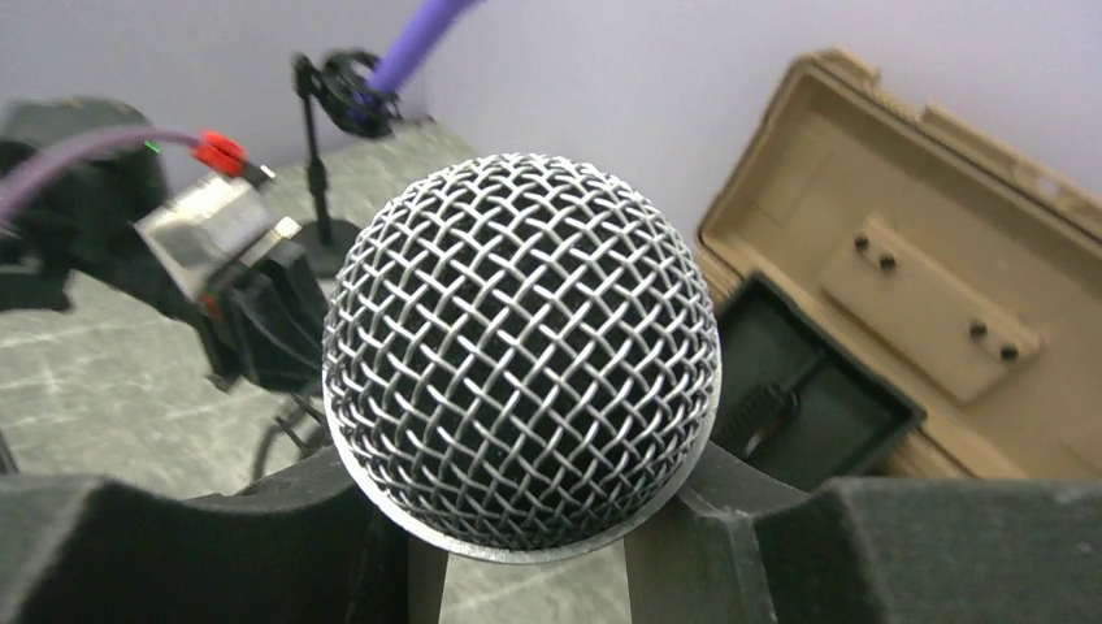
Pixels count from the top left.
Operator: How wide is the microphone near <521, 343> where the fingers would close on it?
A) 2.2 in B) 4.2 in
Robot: A) 2.2 in
